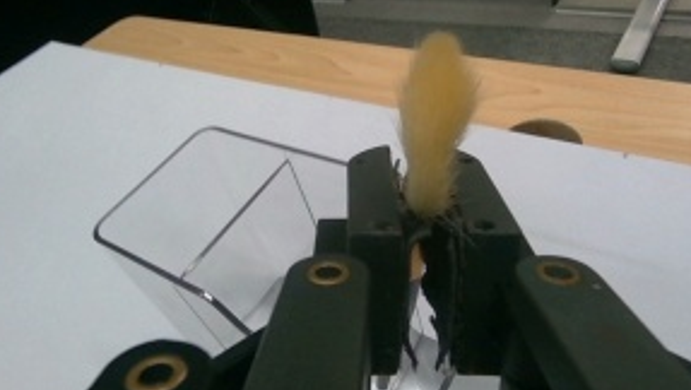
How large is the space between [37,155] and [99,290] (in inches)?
7.18

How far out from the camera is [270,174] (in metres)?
0.204

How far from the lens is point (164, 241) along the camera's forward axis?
20.0 centimetres

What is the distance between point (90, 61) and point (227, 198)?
1.300ft

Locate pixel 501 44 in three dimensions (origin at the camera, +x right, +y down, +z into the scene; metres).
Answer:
(0.481, -0.462, 1.571)

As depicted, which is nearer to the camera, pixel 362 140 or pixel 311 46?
pixel 362 140

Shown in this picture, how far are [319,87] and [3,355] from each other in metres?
0.281

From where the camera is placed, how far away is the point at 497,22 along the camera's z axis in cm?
166.0

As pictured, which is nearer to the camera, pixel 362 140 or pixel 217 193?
pixel 217 193

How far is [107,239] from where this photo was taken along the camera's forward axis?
0.183m

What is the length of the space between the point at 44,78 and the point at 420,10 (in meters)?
1.510

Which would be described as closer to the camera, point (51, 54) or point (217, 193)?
point (217, 193)

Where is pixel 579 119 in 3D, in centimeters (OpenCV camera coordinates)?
(15.4, -5.0, 33.7)

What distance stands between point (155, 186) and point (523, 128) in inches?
9.54

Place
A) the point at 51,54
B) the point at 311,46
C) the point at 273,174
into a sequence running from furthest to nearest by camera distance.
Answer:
the point at 51,54, the point at 311,46, the point at 273,174

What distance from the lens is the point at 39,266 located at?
1.090ft

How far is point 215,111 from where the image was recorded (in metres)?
0.411

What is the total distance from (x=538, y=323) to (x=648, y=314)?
0.190 meters

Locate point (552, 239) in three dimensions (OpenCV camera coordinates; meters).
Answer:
(0.101, 0.022, 0.255)

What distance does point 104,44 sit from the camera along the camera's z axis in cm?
60.1

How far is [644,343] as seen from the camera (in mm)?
57

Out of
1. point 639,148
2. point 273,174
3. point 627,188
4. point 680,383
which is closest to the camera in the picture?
point 680,383

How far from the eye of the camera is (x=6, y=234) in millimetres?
364
